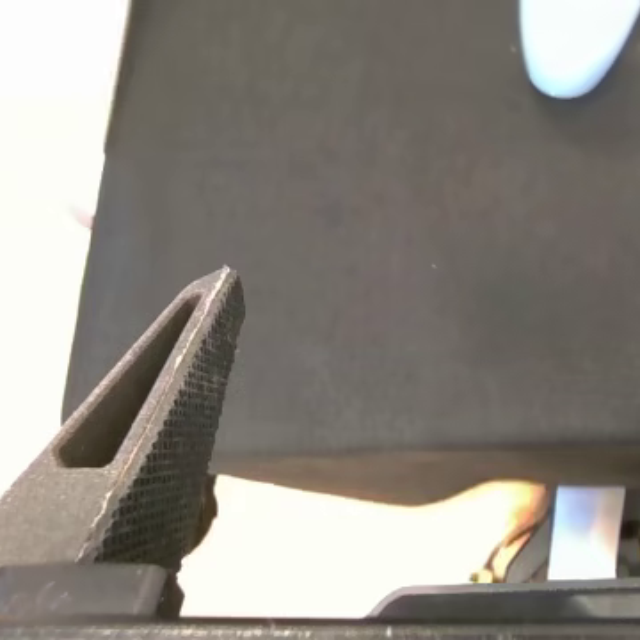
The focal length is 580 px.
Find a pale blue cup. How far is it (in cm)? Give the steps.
Position in the image: (576, 43)
Edge pixels: (521, 49), (621, 49)
Apparent span = 621 − 521 = 100 px
Physical span ≈ 6.1 cm
Distance from the camera = focal length × physical span ÷ apparent span = 580 × 6.1 ÷ 100 = 35.4 cm
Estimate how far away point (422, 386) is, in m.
0.339
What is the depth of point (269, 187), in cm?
40.1
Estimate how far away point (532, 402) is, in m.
0.328
